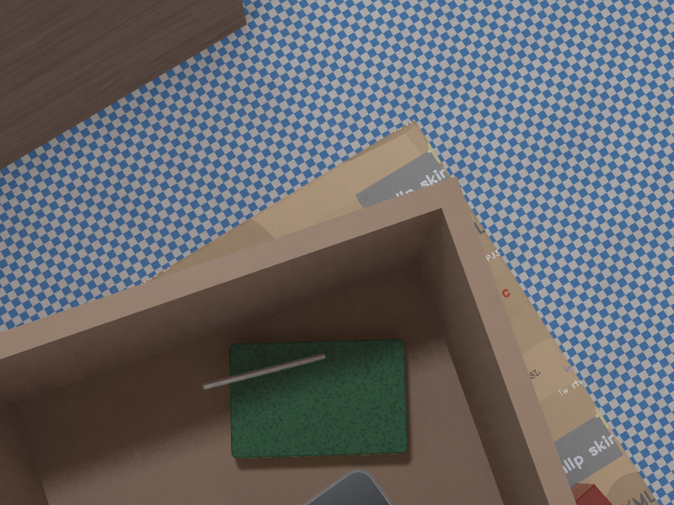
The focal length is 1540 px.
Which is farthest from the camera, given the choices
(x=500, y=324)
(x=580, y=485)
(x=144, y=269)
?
(x=144, y=269)

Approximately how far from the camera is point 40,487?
3.183ft

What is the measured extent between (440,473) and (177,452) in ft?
0.554

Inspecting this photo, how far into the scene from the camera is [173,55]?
1668mm

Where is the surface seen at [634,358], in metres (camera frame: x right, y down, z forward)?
(0.322, 0.115, 1.664)

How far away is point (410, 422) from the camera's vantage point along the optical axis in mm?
989

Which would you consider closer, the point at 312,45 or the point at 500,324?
the point at 500,324

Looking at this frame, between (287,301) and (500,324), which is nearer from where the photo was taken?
(500,324)

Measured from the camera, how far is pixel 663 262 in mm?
1679

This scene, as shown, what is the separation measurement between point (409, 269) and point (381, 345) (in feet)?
0.201

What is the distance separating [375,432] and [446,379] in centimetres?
6.4

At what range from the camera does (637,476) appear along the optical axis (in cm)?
98.8

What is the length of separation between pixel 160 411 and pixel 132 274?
27.49 inches

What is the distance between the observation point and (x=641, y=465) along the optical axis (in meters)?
1.648

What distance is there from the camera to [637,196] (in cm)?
168.9

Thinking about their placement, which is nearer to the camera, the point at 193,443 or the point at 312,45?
the point at 193,443

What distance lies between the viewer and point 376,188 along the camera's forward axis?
1013 millimetres

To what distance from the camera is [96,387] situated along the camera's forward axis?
991mm

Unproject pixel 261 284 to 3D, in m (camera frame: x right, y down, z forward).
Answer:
(-0.041, 0.017, 0.838)

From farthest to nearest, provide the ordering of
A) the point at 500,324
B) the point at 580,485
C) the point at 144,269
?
the point at 144,269 > the point at 580,485 > the point at 500,324

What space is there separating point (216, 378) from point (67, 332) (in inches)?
8.87

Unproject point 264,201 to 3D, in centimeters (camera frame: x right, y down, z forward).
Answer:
(-8.0, -5.6, 168.6)

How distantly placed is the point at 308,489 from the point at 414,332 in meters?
0.122
